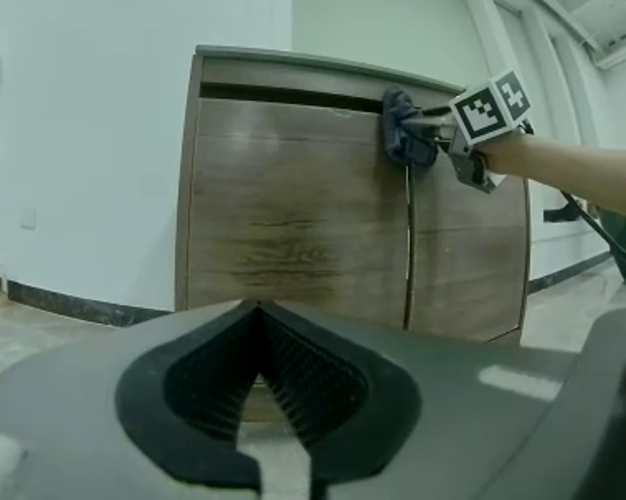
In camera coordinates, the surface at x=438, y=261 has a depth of 47 centimetres.
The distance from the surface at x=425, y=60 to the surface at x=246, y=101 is 150 centimetres.
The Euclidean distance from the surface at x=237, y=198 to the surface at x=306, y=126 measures 16 centimetres.
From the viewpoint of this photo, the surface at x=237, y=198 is 34 centimetres away.
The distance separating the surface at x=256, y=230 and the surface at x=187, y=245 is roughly 10 centimetres.
